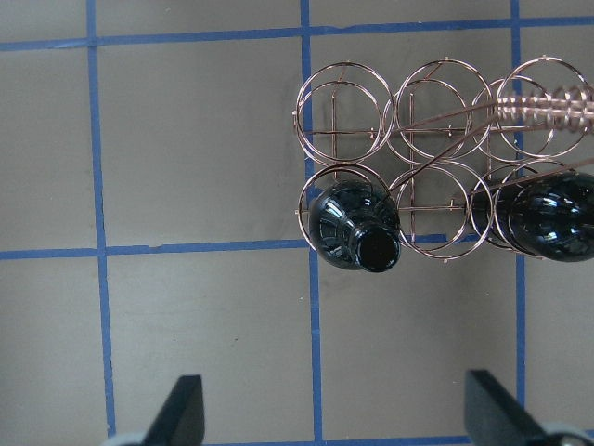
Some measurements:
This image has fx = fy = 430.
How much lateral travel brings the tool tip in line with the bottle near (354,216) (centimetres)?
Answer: right: 2.6
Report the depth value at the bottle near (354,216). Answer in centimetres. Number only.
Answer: 29.9
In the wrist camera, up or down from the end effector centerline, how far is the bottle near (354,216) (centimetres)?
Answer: up: 5.0
